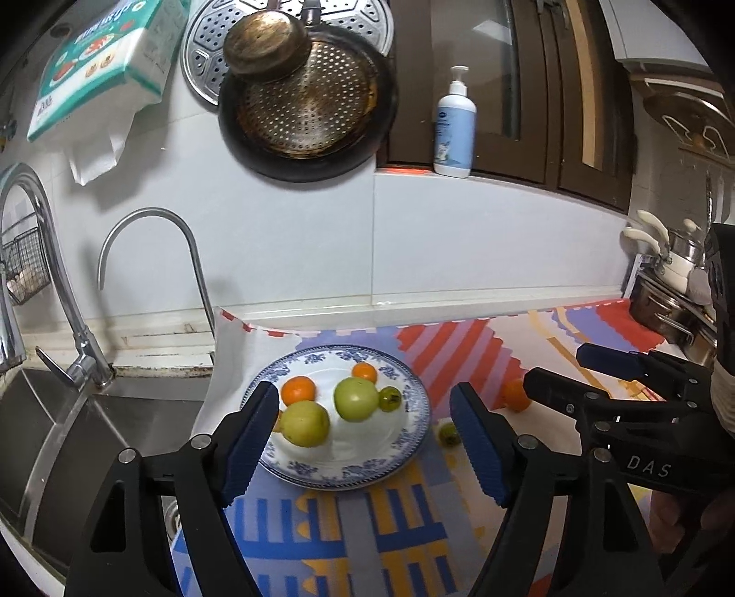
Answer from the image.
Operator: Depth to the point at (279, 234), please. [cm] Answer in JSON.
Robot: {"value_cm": 37.3}
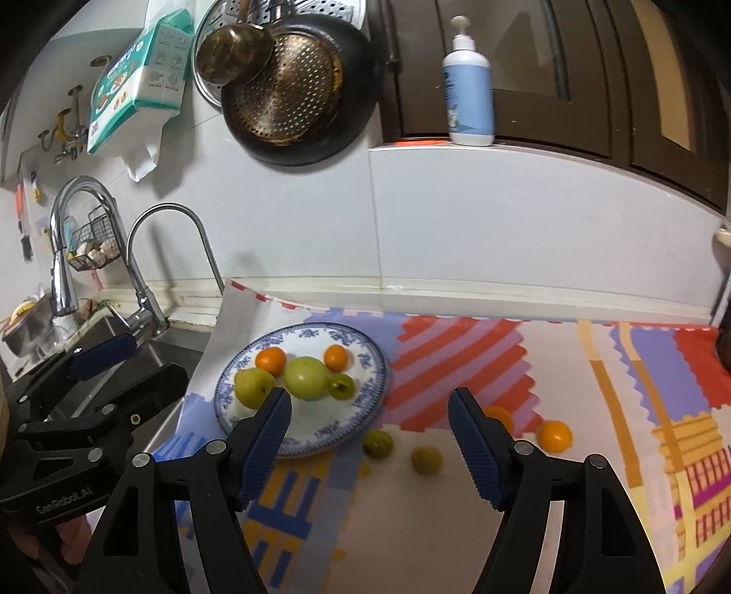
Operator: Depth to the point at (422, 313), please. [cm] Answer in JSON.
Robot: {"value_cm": 41.5}
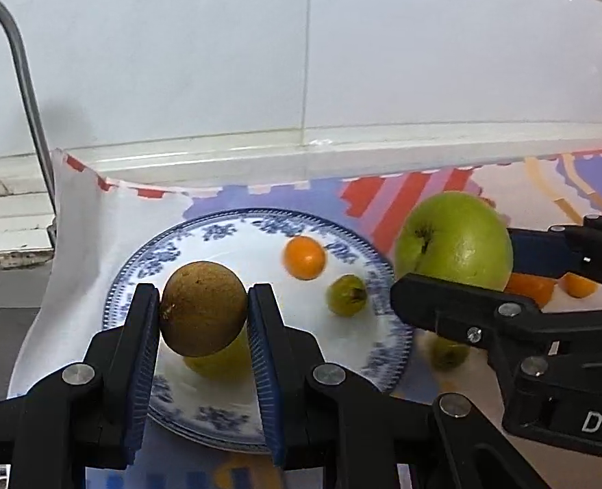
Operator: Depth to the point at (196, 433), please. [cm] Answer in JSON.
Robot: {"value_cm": 21.4}
